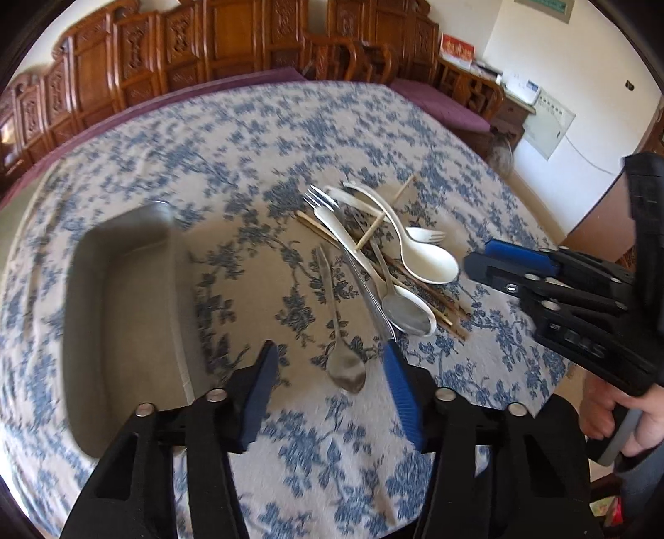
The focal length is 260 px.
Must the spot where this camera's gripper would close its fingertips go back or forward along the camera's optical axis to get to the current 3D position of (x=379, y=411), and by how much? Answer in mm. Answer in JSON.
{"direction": "forward", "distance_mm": 50}

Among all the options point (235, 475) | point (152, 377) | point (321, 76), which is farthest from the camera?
point (321, 76)

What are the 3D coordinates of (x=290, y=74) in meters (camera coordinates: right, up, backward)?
(-0.180, 0.901, -0.828)

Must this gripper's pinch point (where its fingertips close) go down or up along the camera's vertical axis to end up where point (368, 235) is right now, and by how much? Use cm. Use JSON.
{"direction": "up", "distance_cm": 7.9}

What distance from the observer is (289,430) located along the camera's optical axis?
165 mm

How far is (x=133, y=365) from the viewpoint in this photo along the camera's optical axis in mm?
164

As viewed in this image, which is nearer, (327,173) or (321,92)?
(327,173)

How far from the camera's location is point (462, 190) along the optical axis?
0.346 metres

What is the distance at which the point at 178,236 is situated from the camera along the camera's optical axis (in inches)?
7.49

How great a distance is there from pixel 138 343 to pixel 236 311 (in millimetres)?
100

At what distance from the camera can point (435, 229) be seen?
11.37 inches

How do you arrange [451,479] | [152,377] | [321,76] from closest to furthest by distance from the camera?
[451,479], [152,377], [321,76]

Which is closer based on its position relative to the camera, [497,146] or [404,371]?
[404,371]

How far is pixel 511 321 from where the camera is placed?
23.8cm

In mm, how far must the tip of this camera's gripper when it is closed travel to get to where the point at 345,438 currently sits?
91

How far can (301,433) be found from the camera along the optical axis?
0.542 ft

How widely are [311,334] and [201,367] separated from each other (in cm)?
9.2

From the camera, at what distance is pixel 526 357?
8.56 inches

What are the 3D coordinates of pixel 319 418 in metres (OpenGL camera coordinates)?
(-0.009, -0.103, -0.173)

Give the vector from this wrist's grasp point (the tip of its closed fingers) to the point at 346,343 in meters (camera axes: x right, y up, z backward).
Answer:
(0.012, -0.016, -0.074)

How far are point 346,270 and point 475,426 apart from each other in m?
0.191

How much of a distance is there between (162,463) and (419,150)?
1.600 feet

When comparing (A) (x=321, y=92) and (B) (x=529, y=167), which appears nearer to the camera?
(A) (x=321, y=92)

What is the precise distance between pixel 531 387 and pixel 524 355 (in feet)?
0.127

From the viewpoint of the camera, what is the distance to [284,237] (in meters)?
0.251

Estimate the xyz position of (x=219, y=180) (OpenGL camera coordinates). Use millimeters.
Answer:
(-143, 130, -284)

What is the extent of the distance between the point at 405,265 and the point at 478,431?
18.7 cm
